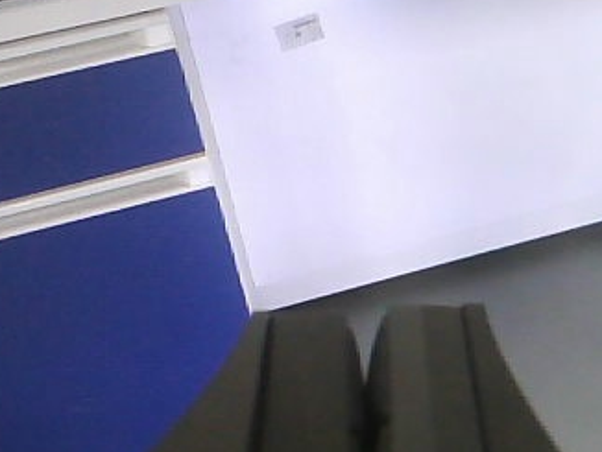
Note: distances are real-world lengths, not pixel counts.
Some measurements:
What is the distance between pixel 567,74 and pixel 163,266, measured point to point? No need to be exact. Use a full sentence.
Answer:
As the crow flies, pixel 567,74 to pixel 163,266 is 0.68 m.
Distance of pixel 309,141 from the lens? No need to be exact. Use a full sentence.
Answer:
Pixel 309,141 sits 1.24 m from the camera.
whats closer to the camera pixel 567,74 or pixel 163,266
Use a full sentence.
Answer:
Between pixel 567,74 and pixel 163,266, the one that comes first in depth is pixel 163,266.
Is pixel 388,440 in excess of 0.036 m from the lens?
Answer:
Yes
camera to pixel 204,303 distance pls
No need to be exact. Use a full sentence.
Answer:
As far as I can tell, pixel 204,303 is 0.92 m from the camera.
